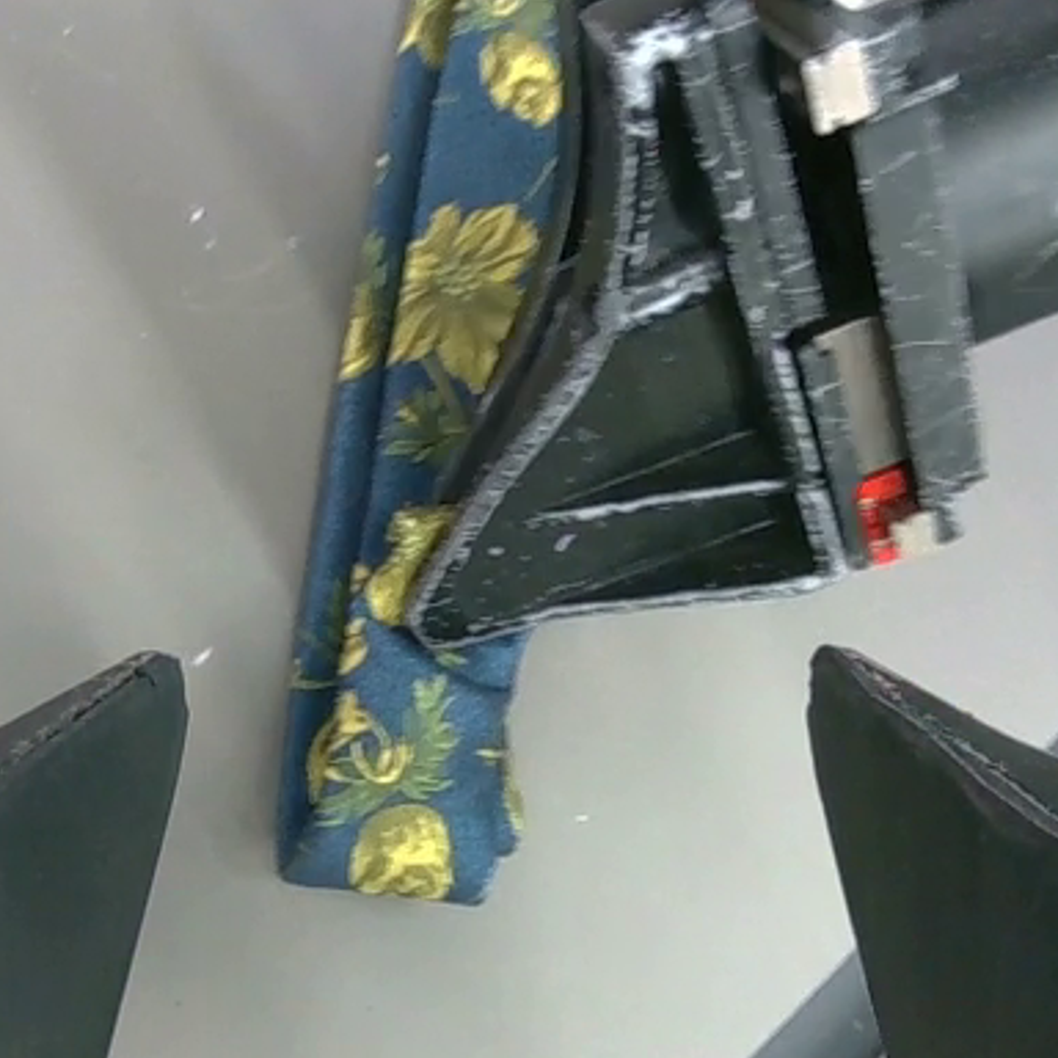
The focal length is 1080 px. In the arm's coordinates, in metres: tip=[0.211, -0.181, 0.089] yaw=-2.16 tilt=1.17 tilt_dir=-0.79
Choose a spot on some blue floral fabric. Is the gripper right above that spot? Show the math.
Blue floral fabric: pixel (400, 800)
Where the gripper would land: (357, 713)
Gap right in the picture ≈ 0.008 m
Gap up in the picture ≈ -0.015 m
Picture right, in the arm's axes = (cos(yaw), sin(yaw)) = (cos(-2.16), sin(-2.16)) = (-0.556, -0.831)
Picture up, in the arm's axes = (-sin(yaw), cos(yaw)) = (0.831, -0.556)
Move = gap right × picture right + gap up × picture up = 0.008 × (-0.556, -0.831) + (-0.015) × (0.831, -0.556) = (-0.017, 0.002) m
New position = tip + move = (0.211, -0.181) + (-0.017, 0.002) = (0.194, -0.179) m
Length of the move = √((-0.017)² + 0.002²) = 0.017 m
Lined up (within 0.02 m)? 0.017 < 0.02, so yes
